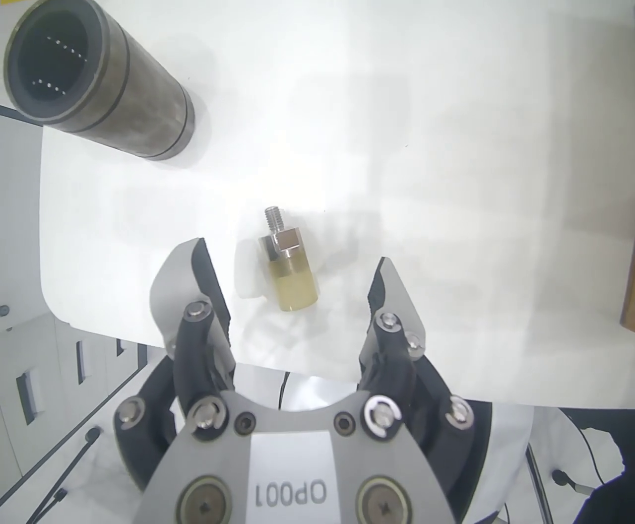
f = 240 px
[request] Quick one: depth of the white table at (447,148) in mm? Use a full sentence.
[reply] The white table at (447,148) appears at a camera distance of 140 mm.
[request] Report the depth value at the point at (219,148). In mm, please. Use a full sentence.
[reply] From the lens, the point at (219,148) is about 146 mm away.
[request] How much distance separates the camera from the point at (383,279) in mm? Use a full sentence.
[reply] The point at (383,279) sits 110 mm from the camera.
